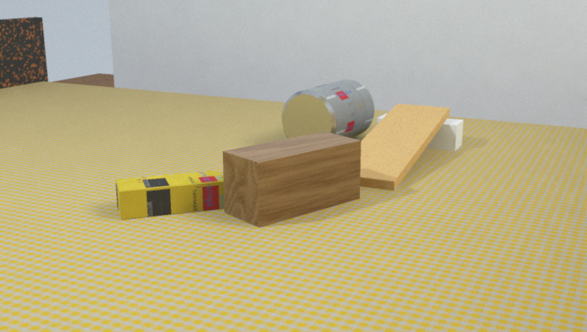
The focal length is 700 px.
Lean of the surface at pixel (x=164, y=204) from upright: 0 degrees
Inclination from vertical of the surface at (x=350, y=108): 21 degrees
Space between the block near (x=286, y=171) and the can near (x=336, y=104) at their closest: 120 mm
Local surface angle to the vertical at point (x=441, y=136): 0 degrees
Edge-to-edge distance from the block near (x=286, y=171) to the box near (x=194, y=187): 7 mm
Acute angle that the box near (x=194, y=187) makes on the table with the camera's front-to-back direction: 71 degrees
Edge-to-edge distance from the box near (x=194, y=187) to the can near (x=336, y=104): 188 mm
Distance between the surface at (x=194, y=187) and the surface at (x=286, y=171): 86 mm
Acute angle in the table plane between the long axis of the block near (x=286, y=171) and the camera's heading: 50 degrees
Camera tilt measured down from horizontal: 15 degrees
